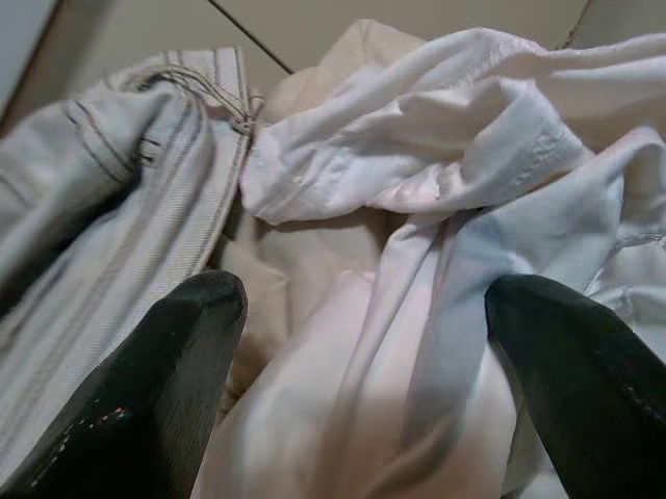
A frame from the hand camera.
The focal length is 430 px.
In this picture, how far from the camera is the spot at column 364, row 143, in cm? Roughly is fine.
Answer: 13 centimetres
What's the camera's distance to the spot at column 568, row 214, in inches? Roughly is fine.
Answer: 4 inches
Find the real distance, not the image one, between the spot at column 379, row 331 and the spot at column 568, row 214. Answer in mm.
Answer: 53 millimetres
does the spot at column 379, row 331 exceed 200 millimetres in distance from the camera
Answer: no
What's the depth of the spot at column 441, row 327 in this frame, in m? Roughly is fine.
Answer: 0.10 metres
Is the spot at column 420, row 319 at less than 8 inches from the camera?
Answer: yes
